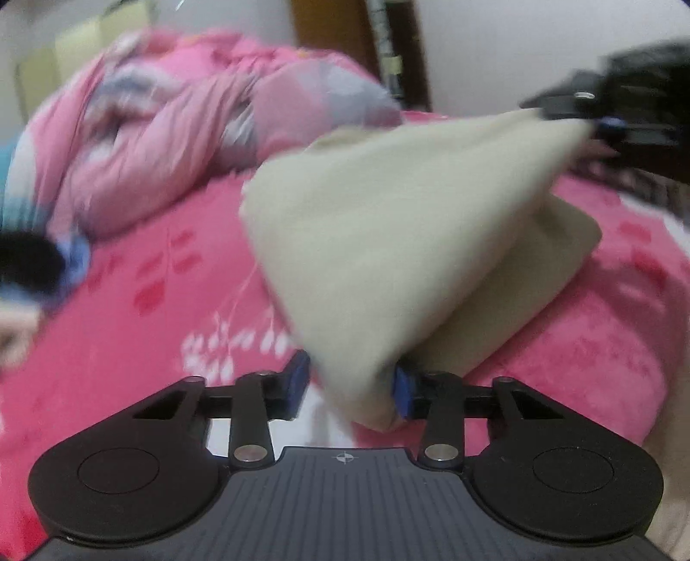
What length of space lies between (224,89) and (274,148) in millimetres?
193

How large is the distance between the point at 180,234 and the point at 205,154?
0.25 meters

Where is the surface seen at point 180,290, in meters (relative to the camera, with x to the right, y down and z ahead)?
(-0.192, 0.005, 0.335)

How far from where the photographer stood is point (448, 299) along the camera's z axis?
13.4 cm

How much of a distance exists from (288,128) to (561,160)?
61.0 centimetres

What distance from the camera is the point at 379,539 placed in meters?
0.04

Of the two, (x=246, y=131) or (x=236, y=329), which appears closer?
(x=236, y=329)

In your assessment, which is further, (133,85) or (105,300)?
(133,85)

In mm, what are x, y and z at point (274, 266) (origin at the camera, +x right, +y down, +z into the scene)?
(-46, -12, 198)

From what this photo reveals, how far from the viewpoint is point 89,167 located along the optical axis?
51.6 cm

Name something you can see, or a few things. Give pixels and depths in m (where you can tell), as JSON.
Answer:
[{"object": "beige garment", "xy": [388, 242]}, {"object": "pink bed", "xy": [130, 345], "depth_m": 0.266}, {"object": "rumpled quilt", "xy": [173, 130], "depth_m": 0.557}]

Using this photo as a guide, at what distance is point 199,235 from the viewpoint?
455mm

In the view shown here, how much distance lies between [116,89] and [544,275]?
898 millimetres

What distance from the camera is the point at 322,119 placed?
0.61m

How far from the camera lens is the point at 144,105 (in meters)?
0.59

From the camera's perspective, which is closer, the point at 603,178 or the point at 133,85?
the point at 603,178

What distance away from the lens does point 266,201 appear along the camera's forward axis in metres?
0.23

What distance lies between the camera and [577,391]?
0.15 metres
